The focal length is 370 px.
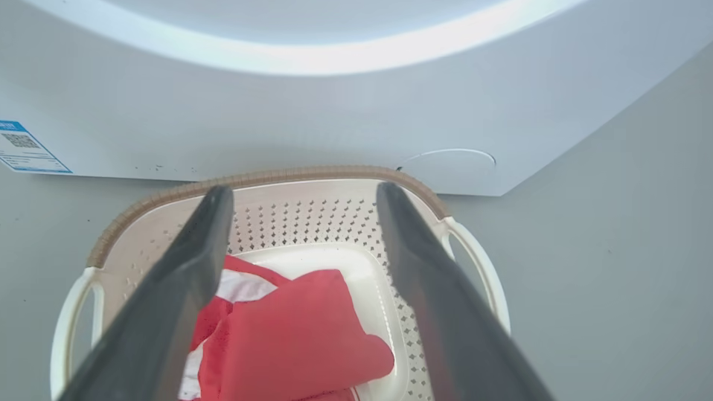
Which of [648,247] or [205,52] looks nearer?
[205,52]

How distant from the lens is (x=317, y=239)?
42.5 centimetres

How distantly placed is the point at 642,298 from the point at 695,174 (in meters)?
0.275

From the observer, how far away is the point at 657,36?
9.85 inches

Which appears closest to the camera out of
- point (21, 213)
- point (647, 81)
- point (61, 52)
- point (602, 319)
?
point (61, 52)

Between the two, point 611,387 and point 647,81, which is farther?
point 611,387

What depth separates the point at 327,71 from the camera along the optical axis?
0.868ft

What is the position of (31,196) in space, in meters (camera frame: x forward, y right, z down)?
(0.401, -0.399, -0.002)

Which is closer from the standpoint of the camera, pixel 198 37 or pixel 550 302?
pixel 198 37

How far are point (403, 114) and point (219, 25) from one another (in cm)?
16.4

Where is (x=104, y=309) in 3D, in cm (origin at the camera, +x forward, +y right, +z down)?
(26.3, -19.2, 8.4)

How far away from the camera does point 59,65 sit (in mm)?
236

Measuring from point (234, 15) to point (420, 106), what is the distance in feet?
0.529

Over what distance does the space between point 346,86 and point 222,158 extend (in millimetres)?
168

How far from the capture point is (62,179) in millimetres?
415

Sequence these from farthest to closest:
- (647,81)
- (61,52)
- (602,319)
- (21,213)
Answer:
1. (602,319)
2. (21,213)
3. (647,81)
4. (61,52)

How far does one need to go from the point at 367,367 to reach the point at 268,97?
0.842ft

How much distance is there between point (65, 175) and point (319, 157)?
30.7cm

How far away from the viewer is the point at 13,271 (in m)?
0.371

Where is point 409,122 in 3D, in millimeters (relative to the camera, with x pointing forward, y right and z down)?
(326, 46, -69)

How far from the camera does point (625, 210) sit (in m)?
0.576

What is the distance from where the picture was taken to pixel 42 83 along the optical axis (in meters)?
0.251

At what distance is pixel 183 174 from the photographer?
1.308ft
